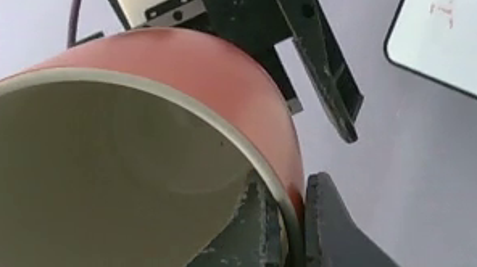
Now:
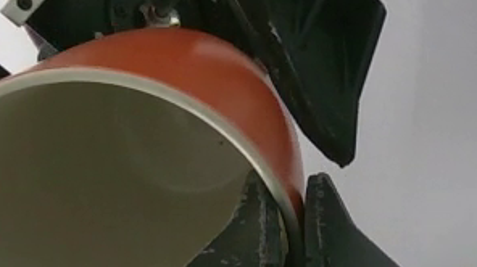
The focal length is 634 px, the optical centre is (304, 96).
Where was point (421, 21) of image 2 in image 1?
[336, 161]
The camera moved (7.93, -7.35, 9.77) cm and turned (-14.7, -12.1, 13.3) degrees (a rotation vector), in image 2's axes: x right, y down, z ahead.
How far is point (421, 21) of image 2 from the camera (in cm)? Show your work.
Same point in image 1: (336, 161)
Lens distortion: small
Without the rotation = (336, 161) rotated by (14.7, 12.1, -13.3) degrees = (470, -28)
Disparity in x = 470 - 421 = 49 px
Pixels from centre = 470 - 304 = 166 px
Depth = (focal length * move right - pixels from centre * move ahead) / disparity = (634 * 7.93 - 166 * 9.77) / 49 = (5027.62 - 1621.82) / 49 = 3405.8 / 49 = 69.5 cm
